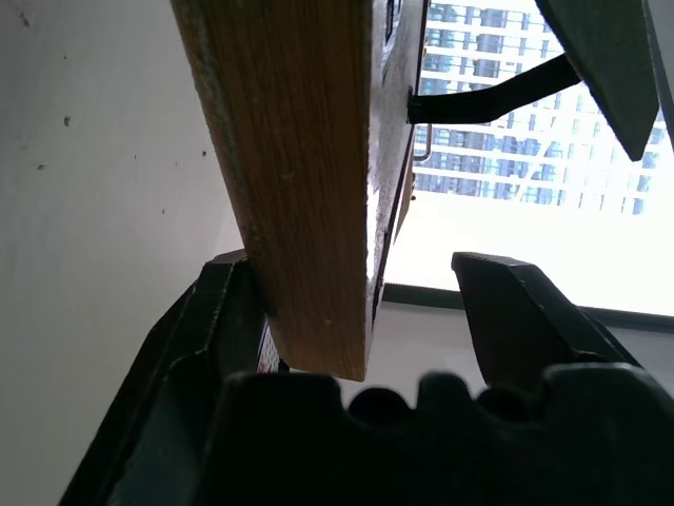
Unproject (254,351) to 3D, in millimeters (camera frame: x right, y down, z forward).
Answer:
(-18, 23, 96)

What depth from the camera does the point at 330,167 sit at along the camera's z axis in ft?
0.217

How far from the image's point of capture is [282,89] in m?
0.061

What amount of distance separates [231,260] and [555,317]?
63 millimetres

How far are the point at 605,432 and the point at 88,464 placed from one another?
0.220 ft

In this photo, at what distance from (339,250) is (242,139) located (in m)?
0.026

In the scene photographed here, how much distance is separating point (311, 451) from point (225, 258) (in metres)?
0.052

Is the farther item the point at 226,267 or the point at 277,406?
the point at 226,267

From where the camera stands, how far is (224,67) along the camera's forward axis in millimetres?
61

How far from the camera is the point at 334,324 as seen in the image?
0.309 feet

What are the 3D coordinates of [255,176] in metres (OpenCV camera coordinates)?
(-0.013, -0.013, 0.070)

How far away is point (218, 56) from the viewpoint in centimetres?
6.0

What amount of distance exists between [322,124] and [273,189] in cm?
1.4

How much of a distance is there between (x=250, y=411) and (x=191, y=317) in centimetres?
2.1

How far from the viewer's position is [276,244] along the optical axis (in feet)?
0.257

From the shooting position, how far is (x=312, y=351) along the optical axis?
106mm

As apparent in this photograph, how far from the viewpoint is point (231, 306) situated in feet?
0.244

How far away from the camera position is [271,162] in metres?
0.067

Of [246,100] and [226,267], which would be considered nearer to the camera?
[246,100]

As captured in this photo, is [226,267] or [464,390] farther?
[226,267]

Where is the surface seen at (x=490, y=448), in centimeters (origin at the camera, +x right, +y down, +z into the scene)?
(1.9, 2.4, 5.0)
